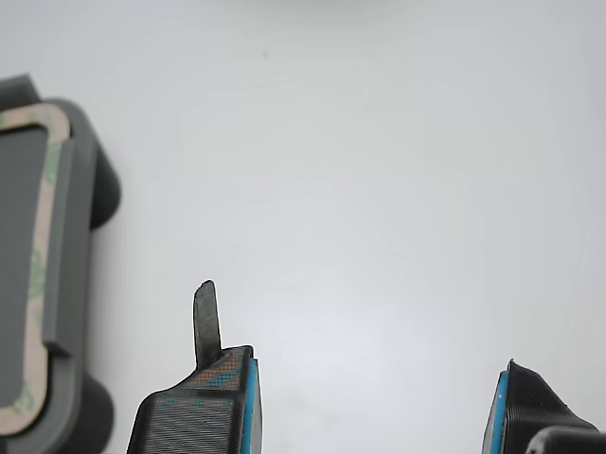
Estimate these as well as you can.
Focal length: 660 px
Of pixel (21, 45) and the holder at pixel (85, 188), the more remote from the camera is pixel (21, 45).
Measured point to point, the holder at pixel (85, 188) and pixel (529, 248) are 21.2 centimeters apart.
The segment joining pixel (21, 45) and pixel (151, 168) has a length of 15.9 centimeters.
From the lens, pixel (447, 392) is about 28.0 centimeters away.
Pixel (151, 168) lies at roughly 33.6 centimeters from the camera.
